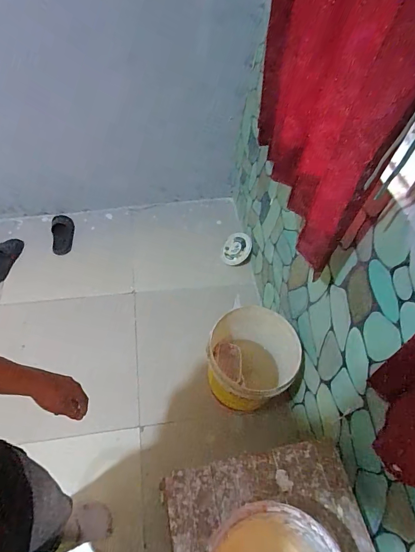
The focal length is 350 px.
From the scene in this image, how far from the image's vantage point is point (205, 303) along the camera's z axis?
5.443 feet

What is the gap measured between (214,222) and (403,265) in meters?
1.340

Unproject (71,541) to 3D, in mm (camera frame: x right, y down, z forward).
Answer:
(-440, 860, 1129)

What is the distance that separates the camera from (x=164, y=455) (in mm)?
1296

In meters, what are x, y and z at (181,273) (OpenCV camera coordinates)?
(-0.138, -0.011, 1.848)

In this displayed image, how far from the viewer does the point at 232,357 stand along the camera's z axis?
1421mm

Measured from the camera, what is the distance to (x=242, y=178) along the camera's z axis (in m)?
1.851

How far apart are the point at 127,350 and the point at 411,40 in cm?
142.0

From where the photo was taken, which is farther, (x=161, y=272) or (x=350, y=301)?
(x=161, y=272)

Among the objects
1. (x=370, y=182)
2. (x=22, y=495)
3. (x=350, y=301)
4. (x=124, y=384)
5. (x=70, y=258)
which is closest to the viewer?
(x=22, y=495)

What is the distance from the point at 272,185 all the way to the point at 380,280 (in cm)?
75.6

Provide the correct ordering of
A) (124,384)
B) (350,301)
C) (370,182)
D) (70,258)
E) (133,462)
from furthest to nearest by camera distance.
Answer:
(70,258) → (124,384) → (133,462) → (350,301) → (370,182)

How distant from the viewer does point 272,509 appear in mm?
662

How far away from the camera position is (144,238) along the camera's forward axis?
78.20 inches

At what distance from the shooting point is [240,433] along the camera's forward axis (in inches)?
51.81

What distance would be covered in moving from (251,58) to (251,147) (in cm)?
38.5

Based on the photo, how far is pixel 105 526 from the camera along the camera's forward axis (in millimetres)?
1164

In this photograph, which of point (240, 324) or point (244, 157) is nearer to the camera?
point (240, 324)

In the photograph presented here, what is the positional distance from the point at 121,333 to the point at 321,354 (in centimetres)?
92.3

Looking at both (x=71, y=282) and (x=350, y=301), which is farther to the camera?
(x=71, y=282)

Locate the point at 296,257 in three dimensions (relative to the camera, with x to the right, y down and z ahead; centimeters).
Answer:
(31.3, -6.6, 122.0)

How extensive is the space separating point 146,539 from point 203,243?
1318 millimetres

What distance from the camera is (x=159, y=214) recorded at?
6.602ft
